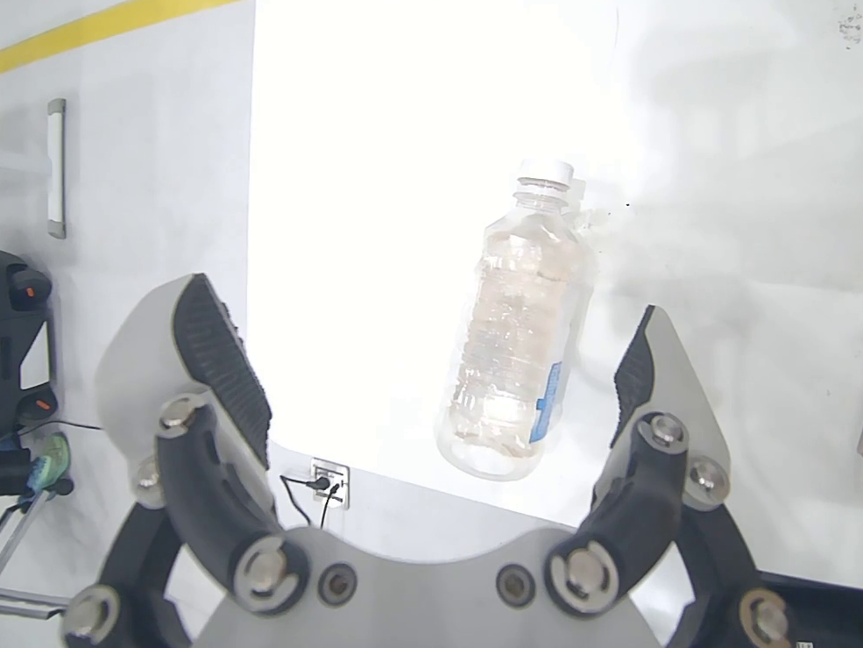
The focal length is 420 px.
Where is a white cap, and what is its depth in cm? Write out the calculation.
Position in the image: (548, 170)
Edges: (520, 166), (572, 177)
Size in the image = √((572 − 520)² + (177 − 166)²) = 53 px
Actual size ≈ 2.9 cm
Depth = focal length × actual size ÷ size in the image = 420 × 2.9 ÷ 53 = 23.0 cm
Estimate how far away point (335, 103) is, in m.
0.318
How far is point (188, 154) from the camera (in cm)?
118.5
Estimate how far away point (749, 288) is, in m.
0.231
